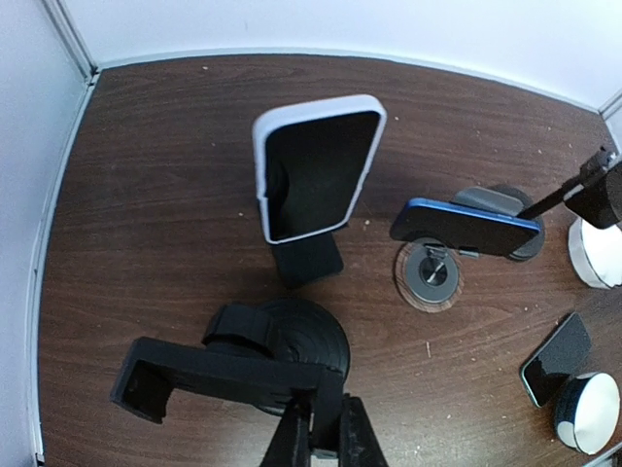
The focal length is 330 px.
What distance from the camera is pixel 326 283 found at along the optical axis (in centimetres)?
36.6

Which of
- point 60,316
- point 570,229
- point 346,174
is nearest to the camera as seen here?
point 346,174

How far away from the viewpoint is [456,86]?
19.68 inches

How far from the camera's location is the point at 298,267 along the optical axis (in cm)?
36.0

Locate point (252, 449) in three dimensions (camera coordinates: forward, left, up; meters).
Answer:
(0.299, 0.073, -0.222)

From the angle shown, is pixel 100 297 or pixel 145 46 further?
pixel 145 46

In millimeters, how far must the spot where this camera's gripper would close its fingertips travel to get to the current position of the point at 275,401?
17

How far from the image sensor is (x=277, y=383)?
8.7cm

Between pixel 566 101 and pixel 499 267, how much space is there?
506 millimetres

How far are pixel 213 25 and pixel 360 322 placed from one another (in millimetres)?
500

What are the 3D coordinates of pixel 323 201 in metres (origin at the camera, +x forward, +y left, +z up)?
(0.249, -0.003, 0.032)

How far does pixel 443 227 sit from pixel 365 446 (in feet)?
0.851

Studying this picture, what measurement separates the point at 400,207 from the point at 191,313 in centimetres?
28.3

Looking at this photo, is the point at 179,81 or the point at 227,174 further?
the point at 179,81

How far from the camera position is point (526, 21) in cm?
41.4

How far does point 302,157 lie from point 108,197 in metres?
0.323

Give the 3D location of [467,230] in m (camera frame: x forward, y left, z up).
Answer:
(0.292, -0.142, 0.013)

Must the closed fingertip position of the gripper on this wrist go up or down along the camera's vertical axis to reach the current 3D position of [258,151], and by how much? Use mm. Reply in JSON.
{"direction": "up", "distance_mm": 103}

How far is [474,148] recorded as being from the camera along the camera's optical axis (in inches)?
17.98

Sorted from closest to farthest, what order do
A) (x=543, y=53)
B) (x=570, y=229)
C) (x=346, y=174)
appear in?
(x=346, y=174), (x=570, y=229), (x=543, y=53)

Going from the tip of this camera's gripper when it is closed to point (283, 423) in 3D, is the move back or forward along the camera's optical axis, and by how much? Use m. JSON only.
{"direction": "back", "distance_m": 0.017}

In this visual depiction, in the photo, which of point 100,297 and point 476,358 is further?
point 476,358

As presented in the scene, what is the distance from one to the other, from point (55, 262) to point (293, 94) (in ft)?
1.335

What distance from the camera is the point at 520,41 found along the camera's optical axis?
45.7 centimetres

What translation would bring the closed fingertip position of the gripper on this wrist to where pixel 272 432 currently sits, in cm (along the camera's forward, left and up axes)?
(21.5, 5.1, -14.8)

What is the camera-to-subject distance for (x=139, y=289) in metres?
0.338

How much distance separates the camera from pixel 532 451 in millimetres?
321
